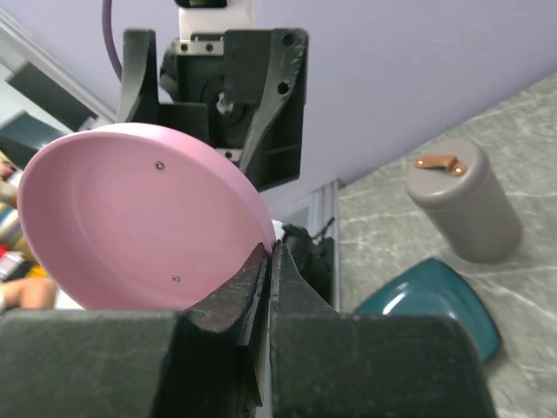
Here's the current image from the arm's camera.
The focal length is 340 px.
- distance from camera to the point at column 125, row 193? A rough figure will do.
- 15 centimeters.
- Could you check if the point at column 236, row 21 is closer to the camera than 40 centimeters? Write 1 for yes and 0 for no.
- 1
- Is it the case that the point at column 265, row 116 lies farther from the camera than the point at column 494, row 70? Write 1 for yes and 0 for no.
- 0
